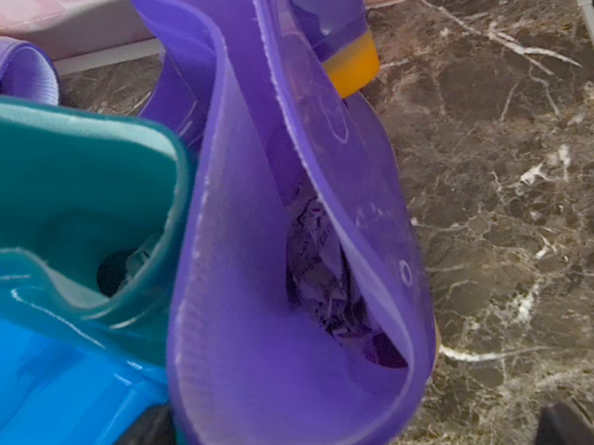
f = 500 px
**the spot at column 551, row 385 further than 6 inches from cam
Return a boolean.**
True

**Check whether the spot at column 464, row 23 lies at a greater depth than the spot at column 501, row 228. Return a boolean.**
True

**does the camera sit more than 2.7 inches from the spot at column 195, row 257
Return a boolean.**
True

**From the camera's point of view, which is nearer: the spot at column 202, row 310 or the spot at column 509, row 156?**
The spot at column 202, row 310

